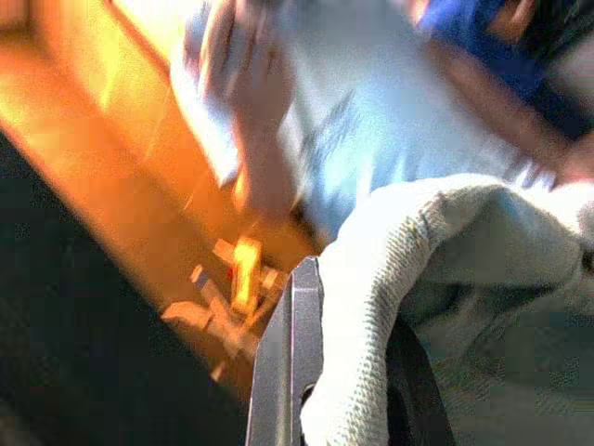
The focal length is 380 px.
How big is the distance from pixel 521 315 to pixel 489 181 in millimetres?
40

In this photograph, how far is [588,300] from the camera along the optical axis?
0.306 ft

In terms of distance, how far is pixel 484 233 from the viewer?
81 millimetres

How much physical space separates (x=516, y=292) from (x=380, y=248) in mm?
45

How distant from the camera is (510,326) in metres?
0.099

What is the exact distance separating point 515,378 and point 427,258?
0.197 feet

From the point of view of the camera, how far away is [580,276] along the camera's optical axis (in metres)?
0.090

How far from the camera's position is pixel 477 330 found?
9.8 cm

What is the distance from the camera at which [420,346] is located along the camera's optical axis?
0.074 metres

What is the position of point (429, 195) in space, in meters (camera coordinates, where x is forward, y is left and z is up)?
(0.077, -0.027, 0.005)

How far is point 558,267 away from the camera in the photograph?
0.087 meters

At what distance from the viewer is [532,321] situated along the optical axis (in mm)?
98

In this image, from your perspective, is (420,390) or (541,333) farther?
(541,333)

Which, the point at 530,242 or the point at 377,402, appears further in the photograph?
the point at 530,242

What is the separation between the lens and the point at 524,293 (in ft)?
0.302

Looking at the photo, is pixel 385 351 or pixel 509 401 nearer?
pixel 385 351

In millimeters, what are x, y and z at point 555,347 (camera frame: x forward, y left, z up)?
(102, -71, -35)

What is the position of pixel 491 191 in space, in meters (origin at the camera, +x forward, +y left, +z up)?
(0.080, -0.042, 0.006)

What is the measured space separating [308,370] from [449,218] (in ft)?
0.134

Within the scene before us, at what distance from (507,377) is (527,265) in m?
0.039

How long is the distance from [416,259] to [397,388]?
23 mm
